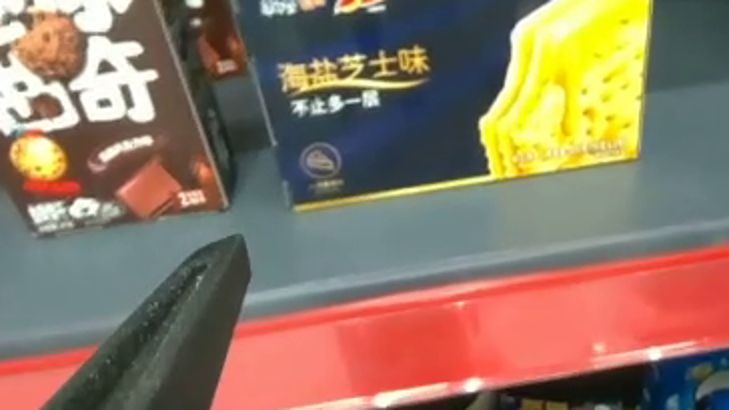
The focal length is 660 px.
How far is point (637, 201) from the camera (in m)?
0.275
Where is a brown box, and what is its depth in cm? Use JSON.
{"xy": [47, 13], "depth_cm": 22.9}
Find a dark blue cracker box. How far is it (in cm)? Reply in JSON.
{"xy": [447, 45], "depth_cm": 24.7}
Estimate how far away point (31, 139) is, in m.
0.261
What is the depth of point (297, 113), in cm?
25.5
